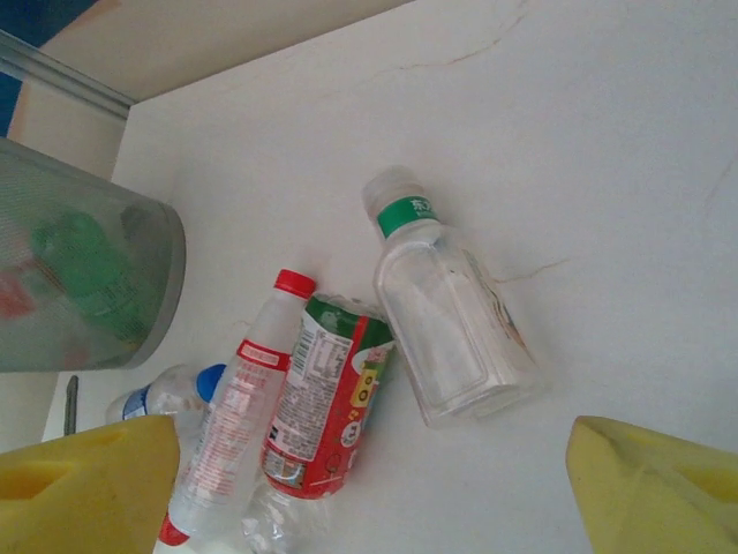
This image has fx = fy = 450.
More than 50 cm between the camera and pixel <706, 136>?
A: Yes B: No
B
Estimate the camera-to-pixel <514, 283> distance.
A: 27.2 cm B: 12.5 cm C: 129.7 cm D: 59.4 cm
A
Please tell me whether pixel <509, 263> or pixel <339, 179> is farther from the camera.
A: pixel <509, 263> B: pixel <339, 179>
B
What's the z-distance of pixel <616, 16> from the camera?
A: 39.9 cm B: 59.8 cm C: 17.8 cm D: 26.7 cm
D
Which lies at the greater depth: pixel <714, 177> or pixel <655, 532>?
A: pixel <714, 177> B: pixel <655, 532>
A
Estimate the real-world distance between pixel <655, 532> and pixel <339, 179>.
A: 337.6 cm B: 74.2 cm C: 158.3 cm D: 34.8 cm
D
